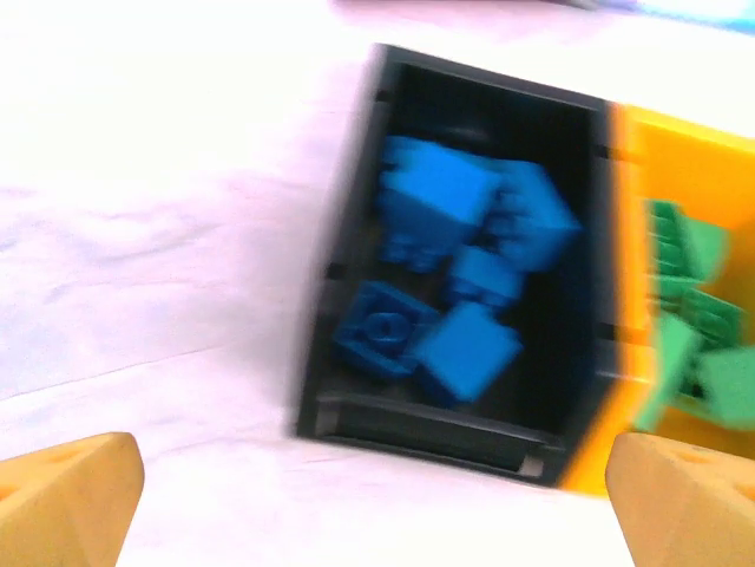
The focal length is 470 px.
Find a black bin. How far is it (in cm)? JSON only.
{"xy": [354, 236], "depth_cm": 18.0}
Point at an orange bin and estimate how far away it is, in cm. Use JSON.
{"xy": [661, 142], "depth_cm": 23.1}
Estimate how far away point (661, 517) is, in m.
0.078
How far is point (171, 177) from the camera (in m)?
0.268
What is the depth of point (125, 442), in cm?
8.9
